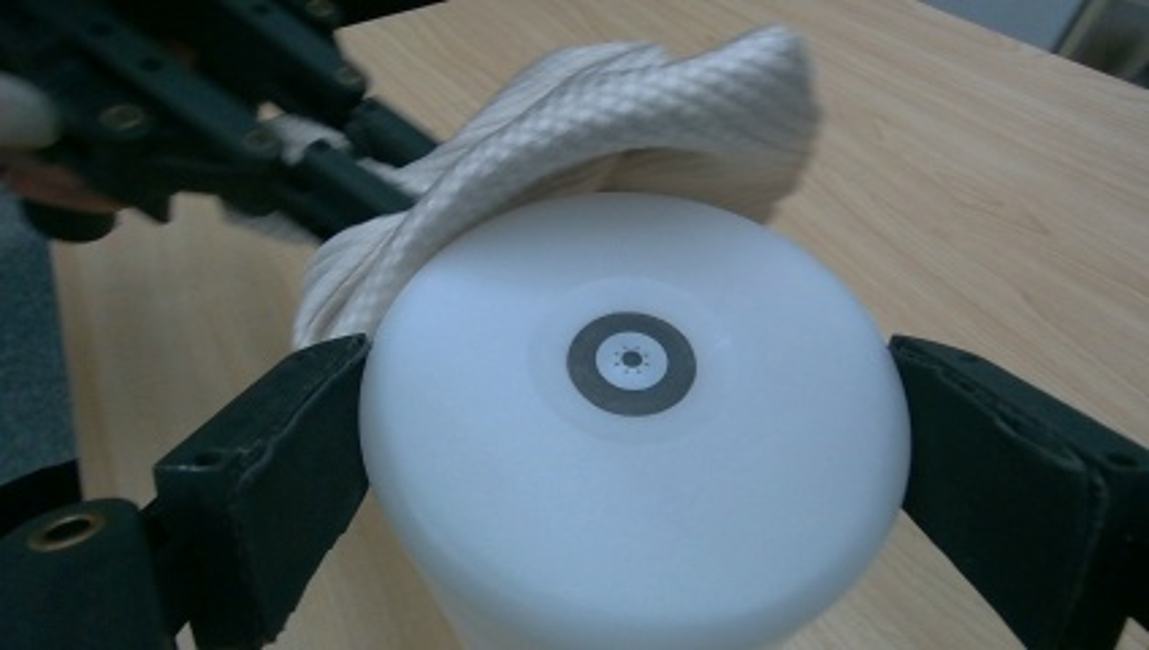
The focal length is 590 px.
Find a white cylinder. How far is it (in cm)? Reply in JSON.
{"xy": [635, 421], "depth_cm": 7.2}
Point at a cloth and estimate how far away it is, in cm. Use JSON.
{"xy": [616, 117], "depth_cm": 9.9}
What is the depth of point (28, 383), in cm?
94.5
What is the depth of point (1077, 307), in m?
0.255
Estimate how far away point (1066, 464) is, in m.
0.062
